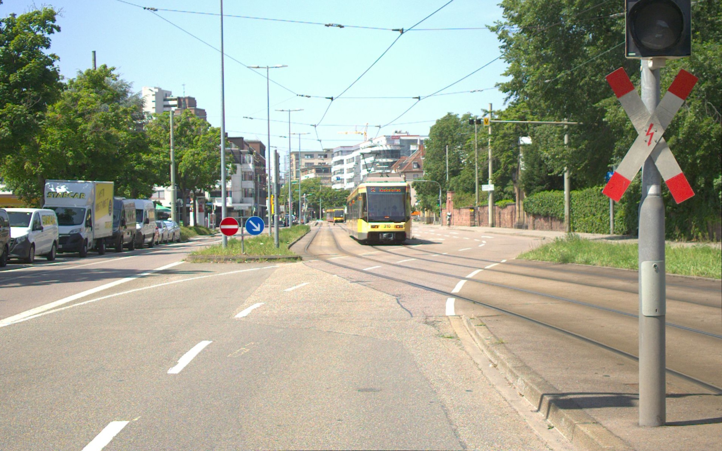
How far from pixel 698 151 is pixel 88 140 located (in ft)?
90.3

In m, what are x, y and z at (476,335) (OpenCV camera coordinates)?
(1.40, 1.36, 15.31)

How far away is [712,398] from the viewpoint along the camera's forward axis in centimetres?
943

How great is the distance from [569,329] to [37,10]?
1563 inches

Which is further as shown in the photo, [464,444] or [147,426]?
[147,426]

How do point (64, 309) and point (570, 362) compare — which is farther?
point (64, 309)

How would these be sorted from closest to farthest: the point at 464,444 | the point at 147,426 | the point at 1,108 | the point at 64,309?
the point at 464,444 < the point at 147,426 < the point at 64,309 < the point at 1,108

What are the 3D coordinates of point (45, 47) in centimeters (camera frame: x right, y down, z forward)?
(-1221, -670, 5021)

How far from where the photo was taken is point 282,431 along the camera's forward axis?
8775 mm

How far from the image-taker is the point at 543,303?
19.4 metres

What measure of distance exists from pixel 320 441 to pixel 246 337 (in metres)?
6.99

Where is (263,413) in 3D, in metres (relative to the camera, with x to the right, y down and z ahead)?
(-0.71, 1.42, 9.56)

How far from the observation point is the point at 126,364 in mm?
12785

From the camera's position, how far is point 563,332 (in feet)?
48.5

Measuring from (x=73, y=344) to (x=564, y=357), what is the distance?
5860mm

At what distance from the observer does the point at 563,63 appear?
53256 mm

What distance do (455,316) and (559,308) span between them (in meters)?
1.72

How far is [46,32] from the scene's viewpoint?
1994 inches

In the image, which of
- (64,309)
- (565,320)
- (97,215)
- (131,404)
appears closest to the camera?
(131,404)

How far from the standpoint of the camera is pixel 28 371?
483 inches

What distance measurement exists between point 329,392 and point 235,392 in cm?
80

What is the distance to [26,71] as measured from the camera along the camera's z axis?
162 feet

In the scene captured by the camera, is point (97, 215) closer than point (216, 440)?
No
